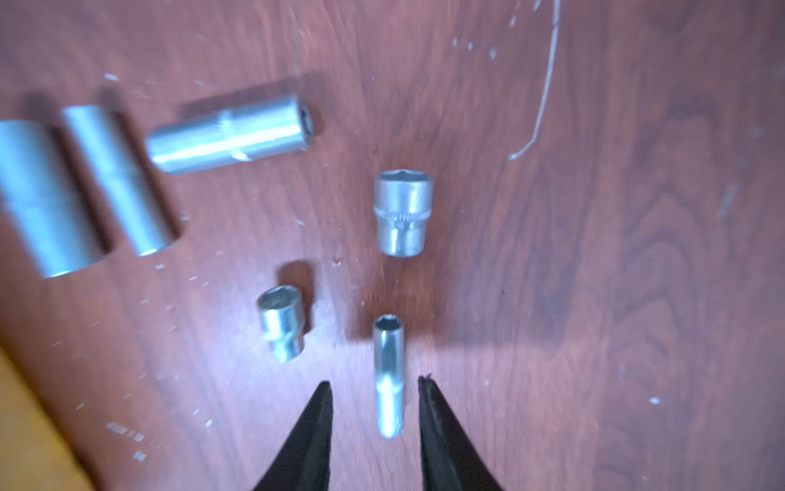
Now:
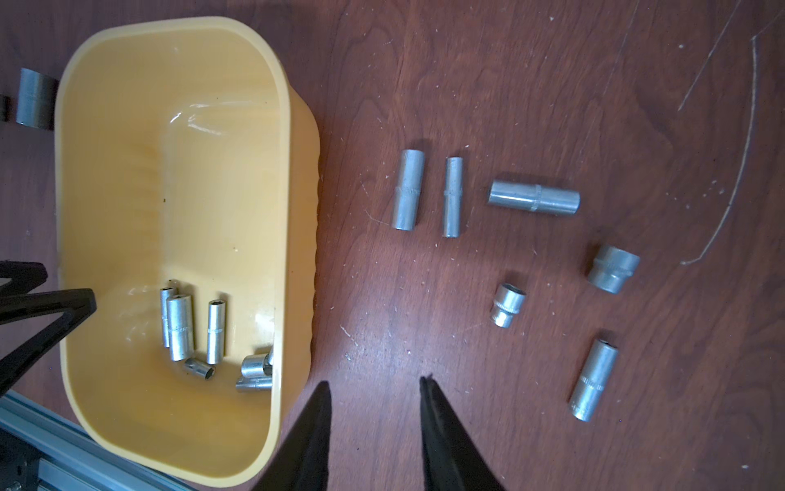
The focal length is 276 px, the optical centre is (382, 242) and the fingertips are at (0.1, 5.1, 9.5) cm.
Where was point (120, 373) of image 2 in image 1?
out of view
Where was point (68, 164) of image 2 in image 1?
out of view
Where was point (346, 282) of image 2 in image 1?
[74, 366]
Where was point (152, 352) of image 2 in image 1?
out of view
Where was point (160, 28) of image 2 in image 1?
out of view
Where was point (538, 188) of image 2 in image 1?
[226, 119]
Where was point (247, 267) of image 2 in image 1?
out of view
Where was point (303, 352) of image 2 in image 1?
out of view
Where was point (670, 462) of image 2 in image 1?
[567, 427]
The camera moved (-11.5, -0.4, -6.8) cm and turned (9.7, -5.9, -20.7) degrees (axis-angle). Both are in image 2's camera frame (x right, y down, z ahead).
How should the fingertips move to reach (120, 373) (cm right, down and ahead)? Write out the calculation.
Match in image 1: out of view, so can't triangulate
Depth by eye ~ 20.3 cm
Right of the camera ~ -19.3 cm
Down from the camera ~ 9.1 cm
Offset = (right, down, depth) - fingertips = (-19.3, 9.1, 20.3) - (0.1, 5.1, 9.5) = (-19.4, 4.0, 10.8) cm
Between the fingers? no
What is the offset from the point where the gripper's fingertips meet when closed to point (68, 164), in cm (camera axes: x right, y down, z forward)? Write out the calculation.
Match in image 1: out of view, so can't triangulate
Depth by eye ~ 17.5 cm
Right of the camera ~ -20.0 cm
Down from the camera ~ -4.6 cm
Offset = (right, down, depth) - fingertips = (-20.0, -4.6, 17.5) - (0.1, 5.1, 9.5) = (-20.1, -9.7, 8.0) cm
Between the fingers? no
